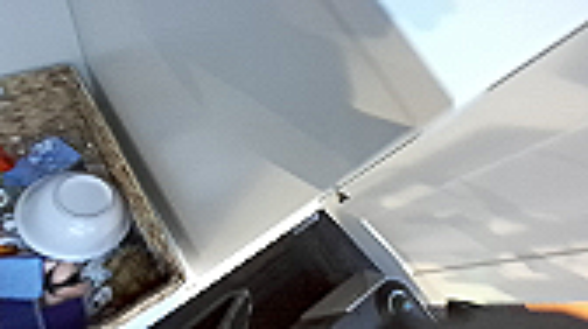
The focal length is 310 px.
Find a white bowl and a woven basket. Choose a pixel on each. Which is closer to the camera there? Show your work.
White bowl: pixel (75, 211), depth: about 55.9 cm
Woven basket: pixel (127, 218), depth: about 63.1 cm
Compare the depths: 55.9 < 63.1
Closer: white bowl
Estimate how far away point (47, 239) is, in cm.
54.4
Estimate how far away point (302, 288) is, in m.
0.884
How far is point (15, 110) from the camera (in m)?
0.589
